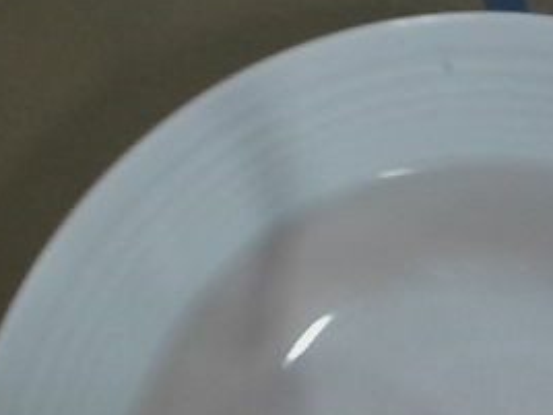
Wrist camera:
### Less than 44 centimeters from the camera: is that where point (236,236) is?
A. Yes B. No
A

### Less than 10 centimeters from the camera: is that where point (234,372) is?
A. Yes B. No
B

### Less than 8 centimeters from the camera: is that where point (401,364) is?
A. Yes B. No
B

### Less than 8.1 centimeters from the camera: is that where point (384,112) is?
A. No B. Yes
A

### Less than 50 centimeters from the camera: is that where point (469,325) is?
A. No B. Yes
B

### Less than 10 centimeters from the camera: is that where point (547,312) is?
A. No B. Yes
A

